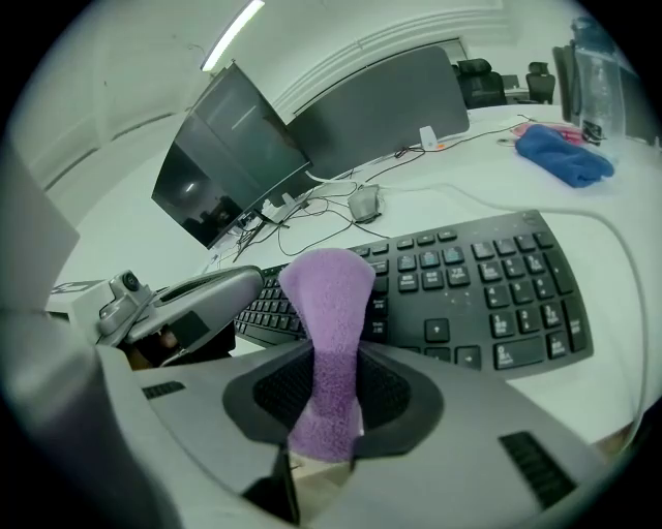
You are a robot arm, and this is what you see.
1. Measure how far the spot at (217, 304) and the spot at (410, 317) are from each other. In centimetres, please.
The distance from the spot at (217, 304) to the spot at (410, 317) is 14 cm.
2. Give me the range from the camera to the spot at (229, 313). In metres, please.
In camera coordinates, the spot at (229, 313) has a depth of 0.10 m.
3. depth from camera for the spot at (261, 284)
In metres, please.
The distance between the lens and the spot at (261, 284) is 0.12 m.
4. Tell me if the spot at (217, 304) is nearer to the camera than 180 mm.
Yes.
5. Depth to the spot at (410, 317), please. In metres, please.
The spot at (410, 317) appears at a camera distance of 0.10 m.
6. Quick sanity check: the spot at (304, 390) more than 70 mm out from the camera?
Yes.
